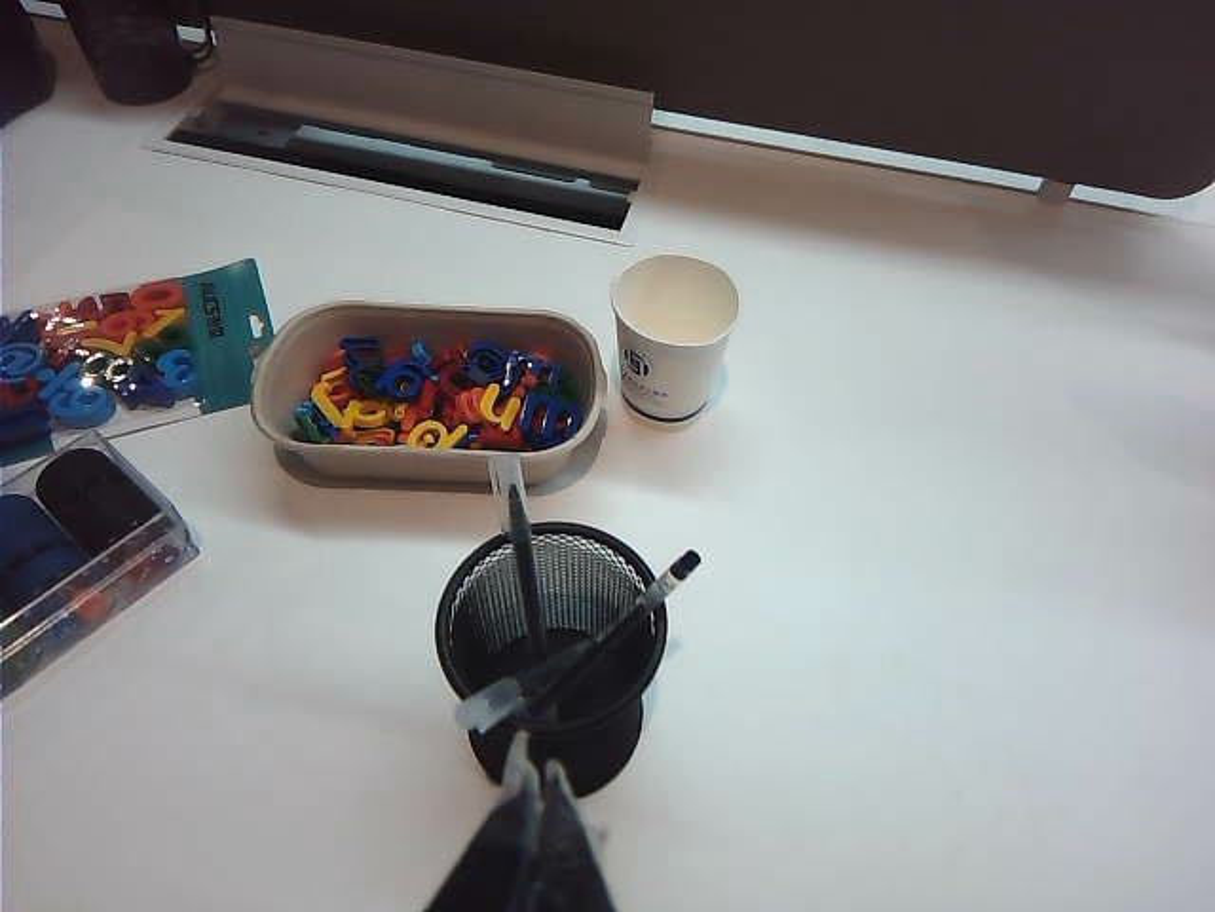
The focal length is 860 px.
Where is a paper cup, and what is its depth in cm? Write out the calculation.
Location: (672, 303)
Endpoints: (674, 255), (674, 420)
Apparent size = 420 - 255 = 165 px
Real size ≈ 9.5 cm
Depth = focal length · real size / apparent size = 860 · 9.5 / 165 = 49.5 cm
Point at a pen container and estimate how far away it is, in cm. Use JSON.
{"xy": [593, 578], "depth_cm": 37.9}
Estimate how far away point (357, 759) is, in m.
0.40
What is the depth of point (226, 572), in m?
0.46
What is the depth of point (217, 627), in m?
0.44
